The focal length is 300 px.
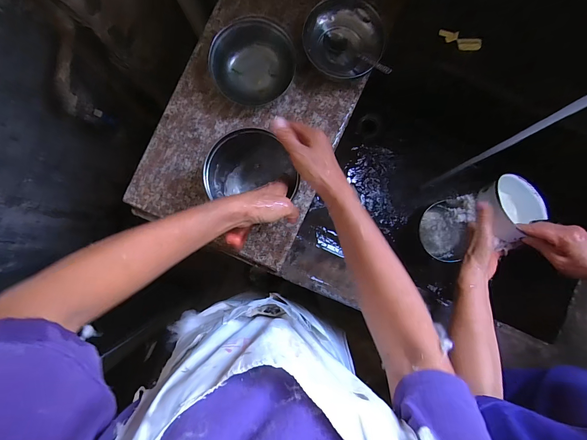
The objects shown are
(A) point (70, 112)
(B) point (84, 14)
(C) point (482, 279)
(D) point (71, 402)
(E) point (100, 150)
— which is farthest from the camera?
(E) point (100, 150)

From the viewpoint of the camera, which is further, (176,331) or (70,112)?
(70,112)

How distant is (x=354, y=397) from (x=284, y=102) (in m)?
0.456

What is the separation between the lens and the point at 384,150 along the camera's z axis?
80.2 centimetres

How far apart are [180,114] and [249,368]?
448mm

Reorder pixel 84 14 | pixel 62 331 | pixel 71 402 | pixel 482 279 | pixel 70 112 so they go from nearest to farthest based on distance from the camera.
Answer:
pixel 71 402
pixel 62 331
pixel 482 279
pixel 84 14
pixel 70 112

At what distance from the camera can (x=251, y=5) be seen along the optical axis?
52.7 centimetres

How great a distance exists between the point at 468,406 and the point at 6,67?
96.5 cm

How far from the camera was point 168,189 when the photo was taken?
51.3 centimetres

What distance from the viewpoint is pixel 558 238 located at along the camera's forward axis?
44.9cm

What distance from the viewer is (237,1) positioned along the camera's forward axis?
1.717 ft

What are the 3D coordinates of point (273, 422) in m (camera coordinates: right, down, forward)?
(-0.014, 0.145, 0.211)

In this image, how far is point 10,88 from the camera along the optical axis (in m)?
0.644

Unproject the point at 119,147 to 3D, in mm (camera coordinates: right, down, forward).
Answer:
(-584, -244, 993)

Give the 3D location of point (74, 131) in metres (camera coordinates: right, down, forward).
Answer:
(-0.624, -0.254, 0.842)

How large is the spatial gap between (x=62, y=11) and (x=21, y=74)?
0.554 ft

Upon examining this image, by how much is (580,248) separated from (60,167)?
118.6 centimetres

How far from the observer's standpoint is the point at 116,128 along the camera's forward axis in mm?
951

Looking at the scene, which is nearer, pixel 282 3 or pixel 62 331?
pixel 62 331

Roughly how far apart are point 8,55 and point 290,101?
0.602m

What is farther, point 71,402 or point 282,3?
point 282,3

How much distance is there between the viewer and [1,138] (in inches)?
26.48

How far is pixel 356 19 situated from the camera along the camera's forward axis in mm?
487
